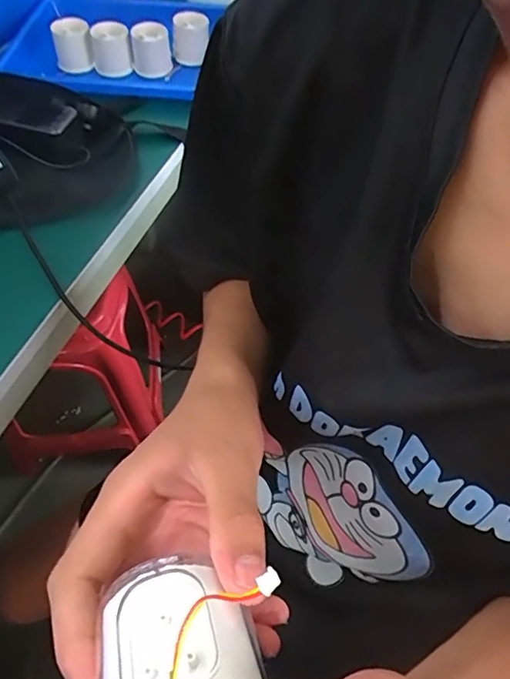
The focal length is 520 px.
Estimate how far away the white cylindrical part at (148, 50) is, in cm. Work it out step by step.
Endpoints: (151, 21), (151, 79)
True size ≈ 8.2 cm
Apparent size = 79 - 21 = 58 px
Depth = focal length · true size / apparent size = 520 · 8.2 / 58 = 73.5 cm
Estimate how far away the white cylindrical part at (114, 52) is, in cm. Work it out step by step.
Endpoints: (108, 20), (115, 78)
True size ≈ 8.2 cm
Apparent size = √((115 - 108)² + (78 - 20)²) = 58 px
Depth = focal length · true size / apparent size = 520 · 8.2 / 58 = 73.5 cm
